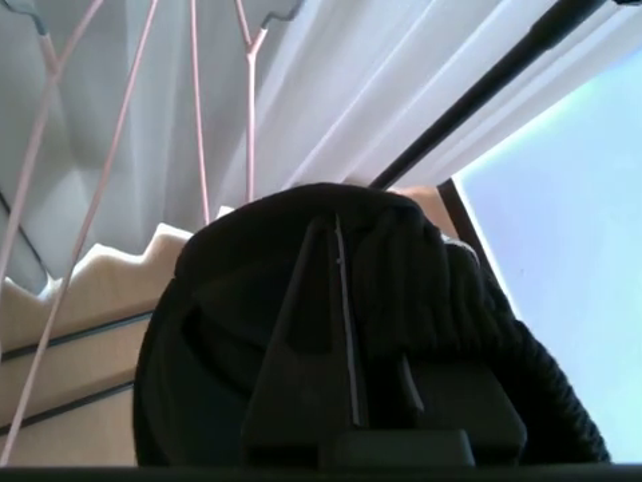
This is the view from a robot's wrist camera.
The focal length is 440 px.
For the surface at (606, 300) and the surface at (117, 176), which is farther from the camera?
The surface at (606, 300).
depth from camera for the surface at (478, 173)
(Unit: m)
1.635 meters.
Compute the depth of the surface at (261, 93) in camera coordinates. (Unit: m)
0.844 meters.
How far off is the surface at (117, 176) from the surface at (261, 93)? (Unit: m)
0.322 meters.
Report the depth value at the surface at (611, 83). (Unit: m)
1.177 meters.
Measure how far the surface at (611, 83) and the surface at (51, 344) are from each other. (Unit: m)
1.618 meters.
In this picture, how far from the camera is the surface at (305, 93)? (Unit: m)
0.886 meters.
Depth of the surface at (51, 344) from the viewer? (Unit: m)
1.111 meters.
